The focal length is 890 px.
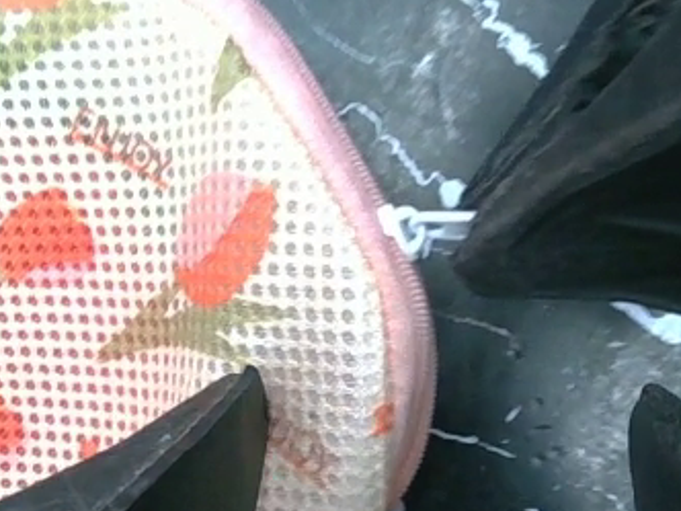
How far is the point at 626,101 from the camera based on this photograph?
0.099 metres

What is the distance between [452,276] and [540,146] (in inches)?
3.97

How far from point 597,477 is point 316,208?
0.378ft

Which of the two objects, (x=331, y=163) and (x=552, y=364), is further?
(x=552, y=364)

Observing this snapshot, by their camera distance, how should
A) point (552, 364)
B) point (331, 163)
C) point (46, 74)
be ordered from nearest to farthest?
point (331, 163) < point (46, 74) < point (552, 364)

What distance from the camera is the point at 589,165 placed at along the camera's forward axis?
0.107 m

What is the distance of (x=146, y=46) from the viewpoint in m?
0.165

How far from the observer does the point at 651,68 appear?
9.5 centimetres

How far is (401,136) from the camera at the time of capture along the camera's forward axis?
8.84 inches

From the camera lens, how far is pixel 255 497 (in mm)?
144

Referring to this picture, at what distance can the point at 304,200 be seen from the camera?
0.147m

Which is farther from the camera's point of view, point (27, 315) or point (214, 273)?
point (27, 315)

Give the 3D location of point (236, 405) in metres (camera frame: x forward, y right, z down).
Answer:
(0.134, -0.015, 0.022)

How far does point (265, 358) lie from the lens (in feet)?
0.492

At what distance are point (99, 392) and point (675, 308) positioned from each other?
11.0 centimetres

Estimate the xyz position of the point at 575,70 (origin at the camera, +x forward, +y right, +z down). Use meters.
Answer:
(0.119, 0.032, -0.025)

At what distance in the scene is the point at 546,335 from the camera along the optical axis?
218 mm

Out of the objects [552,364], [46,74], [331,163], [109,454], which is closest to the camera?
[109,454]

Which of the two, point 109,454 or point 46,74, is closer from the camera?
point 109,454

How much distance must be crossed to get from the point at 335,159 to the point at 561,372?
0.098 m

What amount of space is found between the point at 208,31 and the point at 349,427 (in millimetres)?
73

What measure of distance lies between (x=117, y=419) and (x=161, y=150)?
0.054m

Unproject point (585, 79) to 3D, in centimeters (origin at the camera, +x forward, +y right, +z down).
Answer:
(11.6, 3.3, -2.3)
